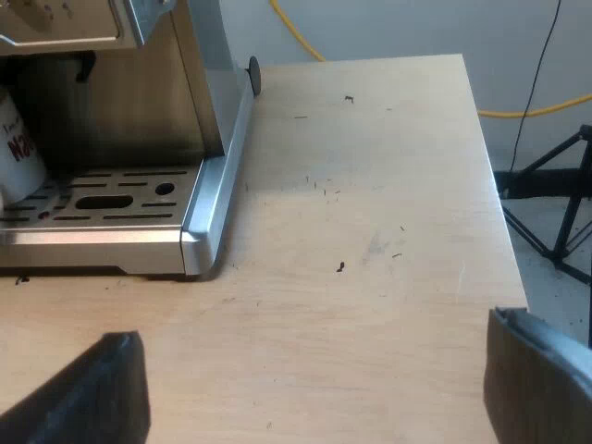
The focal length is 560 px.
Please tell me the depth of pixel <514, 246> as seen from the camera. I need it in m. 1.52
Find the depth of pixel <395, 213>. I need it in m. 0.58
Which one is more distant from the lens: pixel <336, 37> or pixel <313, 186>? pixel <336, 37>
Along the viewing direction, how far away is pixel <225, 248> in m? 0.57
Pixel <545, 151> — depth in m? 1.33
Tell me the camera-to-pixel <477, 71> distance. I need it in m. 1.23
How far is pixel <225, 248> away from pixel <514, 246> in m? 1.14
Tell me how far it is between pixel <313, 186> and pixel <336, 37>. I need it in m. 0.72
